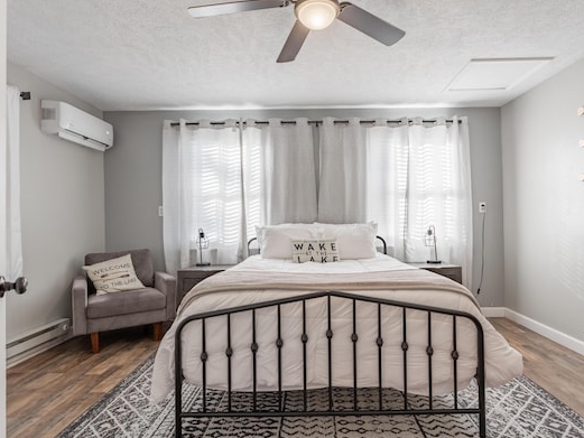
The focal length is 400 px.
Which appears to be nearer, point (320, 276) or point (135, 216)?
point (320, 276)

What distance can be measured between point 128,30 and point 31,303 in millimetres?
2428

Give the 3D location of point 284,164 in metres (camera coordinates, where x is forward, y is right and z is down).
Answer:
(4.51, -0.08, -0.61)

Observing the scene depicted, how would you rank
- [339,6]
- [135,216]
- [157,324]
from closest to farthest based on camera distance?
[339,6] → [157,324] → [135,216]

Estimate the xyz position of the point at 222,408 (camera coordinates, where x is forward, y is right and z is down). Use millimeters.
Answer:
(2435, -411, 1132)

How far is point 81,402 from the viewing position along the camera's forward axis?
2.58 metres

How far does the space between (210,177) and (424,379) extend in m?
3.31

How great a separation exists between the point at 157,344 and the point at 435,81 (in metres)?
3.57

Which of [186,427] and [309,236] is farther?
[309,236]

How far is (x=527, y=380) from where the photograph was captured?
105 inches

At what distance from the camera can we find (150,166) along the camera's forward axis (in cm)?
475

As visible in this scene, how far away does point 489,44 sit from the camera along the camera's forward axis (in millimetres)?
2962

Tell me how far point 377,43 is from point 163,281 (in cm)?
288

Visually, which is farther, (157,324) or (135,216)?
(135,216)

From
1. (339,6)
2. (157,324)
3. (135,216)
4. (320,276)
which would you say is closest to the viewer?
(339,6)

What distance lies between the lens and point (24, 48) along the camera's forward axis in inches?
125

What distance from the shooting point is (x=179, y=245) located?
4582 mm

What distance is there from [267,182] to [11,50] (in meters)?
2.44

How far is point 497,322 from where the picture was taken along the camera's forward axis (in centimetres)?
426

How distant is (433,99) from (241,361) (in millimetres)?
3473

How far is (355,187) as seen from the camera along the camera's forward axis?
447cm

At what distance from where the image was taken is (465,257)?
4.37 metres

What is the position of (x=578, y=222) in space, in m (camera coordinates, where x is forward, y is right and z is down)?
(3.26, 2.42, 0.03)
